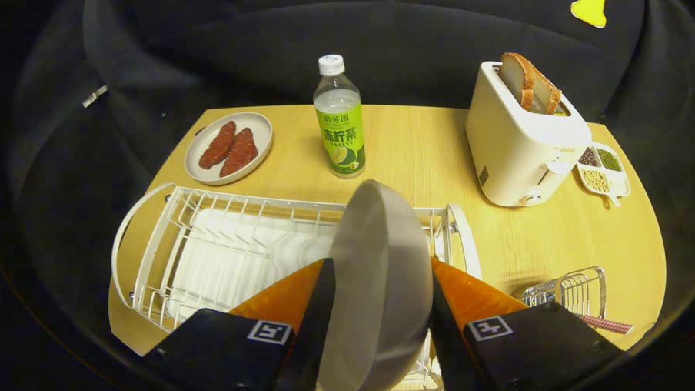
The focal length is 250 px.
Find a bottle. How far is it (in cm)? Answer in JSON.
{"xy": [338, 118], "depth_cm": 30.1}
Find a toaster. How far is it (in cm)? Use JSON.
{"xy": [520, 141], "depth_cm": 25.3}
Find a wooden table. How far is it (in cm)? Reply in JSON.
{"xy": [432, 152], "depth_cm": 42.1}
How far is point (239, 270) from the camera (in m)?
0.26
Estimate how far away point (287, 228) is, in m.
0.31
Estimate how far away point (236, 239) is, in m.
0.29
